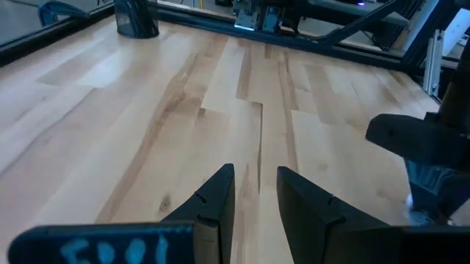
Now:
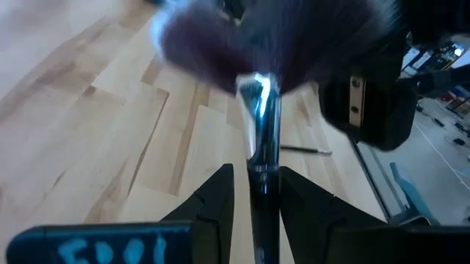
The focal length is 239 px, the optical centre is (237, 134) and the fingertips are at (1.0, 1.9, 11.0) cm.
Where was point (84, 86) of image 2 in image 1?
[196, 109]
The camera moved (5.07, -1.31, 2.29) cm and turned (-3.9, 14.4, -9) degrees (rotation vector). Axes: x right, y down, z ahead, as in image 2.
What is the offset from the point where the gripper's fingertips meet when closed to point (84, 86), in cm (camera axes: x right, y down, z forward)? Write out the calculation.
Match in image 1: (196, 109)
Lens distortion: small
With the camera's turn undone = (196, 109) rotated by (3.9, -14.4, 9) degrees = (136, 78)
Shift in x = 136 - 84 = 52 px
Pixels from centre = 136 - 237 = -101 px
Depth = (focal length * move right - pixels from centre * move ahead) / shift = (239 * 5.07 - (-101) * 2.29) / 52 = (1211.73 - (-231.29)) / 52 = 1443.02 / 52 = 27.8 cm
Right of the camera ~ -18.1 cm
Down from the camera ~ -5.6 cm
Offset = (right, down, depth) - fingertips = (-18.1, -5.6, 27.8) - (1.0, 1.9, 11.0) = (-19.1, -7.5, 16.8) cm
Would the fingertips close on that exact spot? no
